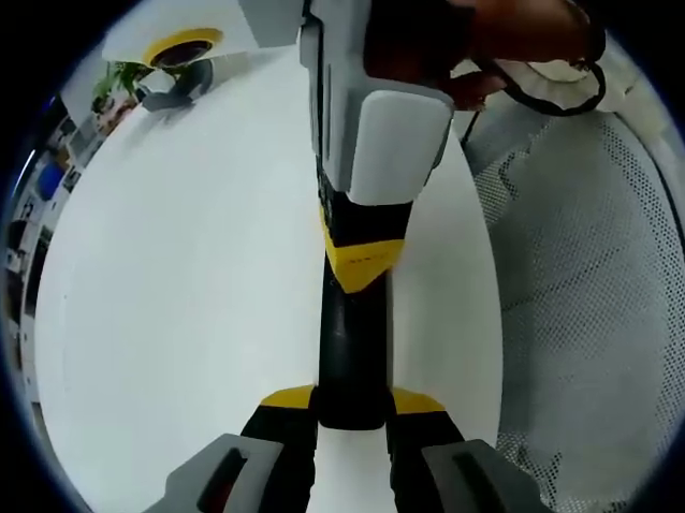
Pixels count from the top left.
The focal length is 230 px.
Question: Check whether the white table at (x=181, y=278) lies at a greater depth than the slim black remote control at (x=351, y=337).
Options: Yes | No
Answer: Yes

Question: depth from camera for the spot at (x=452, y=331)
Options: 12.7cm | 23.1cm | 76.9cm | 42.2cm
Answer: 12.7cm

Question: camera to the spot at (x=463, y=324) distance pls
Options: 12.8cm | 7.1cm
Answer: 12.8cm

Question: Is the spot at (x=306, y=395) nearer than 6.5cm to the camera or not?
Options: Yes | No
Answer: No

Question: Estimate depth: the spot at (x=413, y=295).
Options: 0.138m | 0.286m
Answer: 0.138m

